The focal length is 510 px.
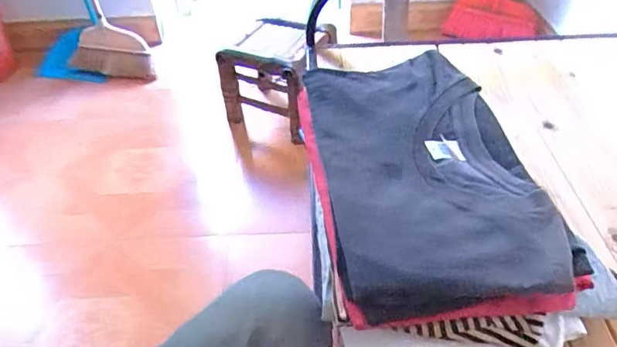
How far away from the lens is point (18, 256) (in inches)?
49.45

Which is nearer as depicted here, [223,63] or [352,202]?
[352,202]

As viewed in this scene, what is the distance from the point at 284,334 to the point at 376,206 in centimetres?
15.2

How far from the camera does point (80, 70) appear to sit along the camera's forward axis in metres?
1.892

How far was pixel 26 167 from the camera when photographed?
1487 millimetres

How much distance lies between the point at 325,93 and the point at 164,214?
0.799 metres

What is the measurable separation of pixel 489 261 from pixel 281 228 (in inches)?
32.32

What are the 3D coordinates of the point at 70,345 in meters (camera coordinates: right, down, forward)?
(-0.480, 0.347, 1.022)

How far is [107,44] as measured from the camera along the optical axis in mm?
1839

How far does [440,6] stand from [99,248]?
4.333ft

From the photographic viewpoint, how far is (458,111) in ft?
1.978

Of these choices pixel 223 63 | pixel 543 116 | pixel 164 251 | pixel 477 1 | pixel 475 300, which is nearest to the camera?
pixel 475 300

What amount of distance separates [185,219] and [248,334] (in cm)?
86.6

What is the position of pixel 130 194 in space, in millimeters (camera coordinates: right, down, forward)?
(-473, 56, 1344)

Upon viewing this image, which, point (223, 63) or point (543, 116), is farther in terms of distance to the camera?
point (223, 63)

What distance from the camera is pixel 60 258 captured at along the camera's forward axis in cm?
121.2

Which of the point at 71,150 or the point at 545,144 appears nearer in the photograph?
the point at 545,144

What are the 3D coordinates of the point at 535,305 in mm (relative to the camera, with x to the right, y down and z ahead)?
(198, 115, 441)

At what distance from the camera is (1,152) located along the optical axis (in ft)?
5.112

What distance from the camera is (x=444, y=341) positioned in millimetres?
455

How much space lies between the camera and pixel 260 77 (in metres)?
1.447

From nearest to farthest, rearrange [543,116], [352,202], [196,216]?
[352,202], [543,116], [196,216]

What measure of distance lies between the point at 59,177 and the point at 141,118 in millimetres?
317
